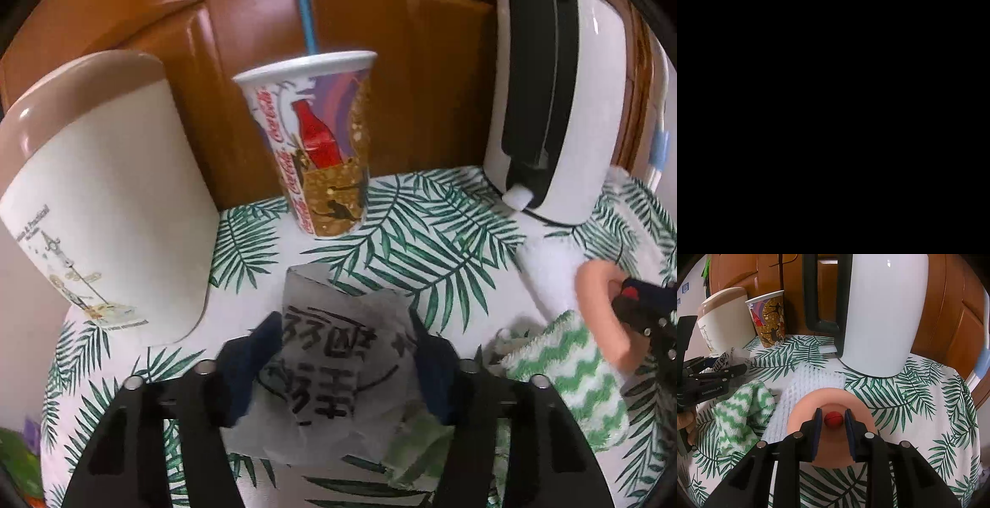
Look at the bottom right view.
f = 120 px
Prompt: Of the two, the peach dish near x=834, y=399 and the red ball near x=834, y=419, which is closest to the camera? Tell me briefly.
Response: The red ball is closest.

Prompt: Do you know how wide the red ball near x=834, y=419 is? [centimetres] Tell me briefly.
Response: I'd put it at 1.8cm.

